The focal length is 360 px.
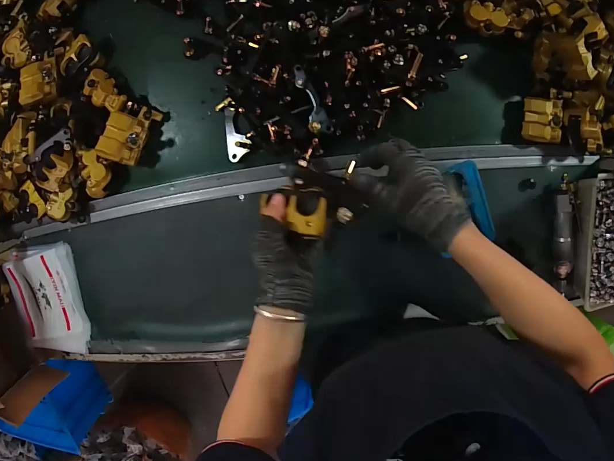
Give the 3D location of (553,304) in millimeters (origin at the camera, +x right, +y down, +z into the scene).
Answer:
(243, 73, 286)

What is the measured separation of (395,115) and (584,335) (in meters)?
0.391

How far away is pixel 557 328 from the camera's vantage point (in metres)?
0.275

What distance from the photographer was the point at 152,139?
53.1 cm

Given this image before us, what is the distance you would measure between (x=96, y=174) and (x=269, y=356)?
39.8 cm

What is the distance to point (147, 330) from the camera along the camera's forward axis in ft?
2.000

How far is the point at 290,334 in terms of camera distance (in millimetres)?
372

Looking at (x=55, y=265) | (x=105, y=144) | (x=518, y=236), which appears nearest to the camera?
(x=105, y=144)

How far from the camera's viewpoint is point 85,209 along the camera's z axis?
21.52 inches

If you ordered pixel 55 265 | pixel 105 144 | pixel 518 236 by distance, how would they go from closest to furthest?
pixel 105 144 → pixel 518 236 → pixel 55 265

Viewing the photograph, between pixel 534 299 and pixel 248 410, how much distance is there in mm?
327

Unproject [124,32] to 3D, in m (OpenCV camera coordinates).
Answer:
(-0.325, -0.336, 0.482)

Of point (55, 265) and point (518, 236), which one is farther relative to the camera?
point (55, 265)

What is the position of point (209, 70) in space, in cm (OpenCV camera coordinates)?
(-16.0, -24.8, 50.4)

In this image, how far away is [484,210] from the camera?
489 millimetres

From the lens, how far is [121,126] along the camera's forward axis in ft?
1.550

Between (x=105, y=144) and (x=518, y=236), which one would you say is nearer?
(x=105, y=144)

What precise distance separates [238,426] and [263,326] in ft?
0.407

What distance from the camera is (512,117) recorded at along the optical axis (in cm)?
49.2

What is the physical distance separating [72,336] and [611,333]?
1.266 m

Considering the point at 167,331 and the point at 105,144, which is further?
the point at 167,331

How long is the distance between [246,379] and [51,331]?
0.548 m

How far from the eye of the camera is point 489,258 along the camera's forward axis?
1.091ft
